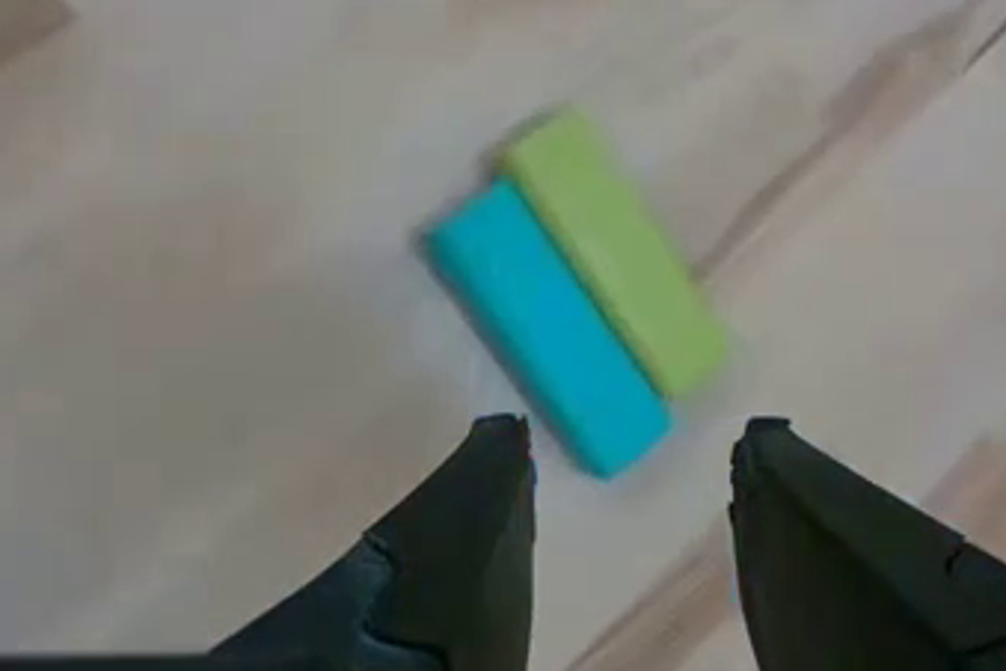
the yellow-green block at x=562, y=164 overall length (cm)	8
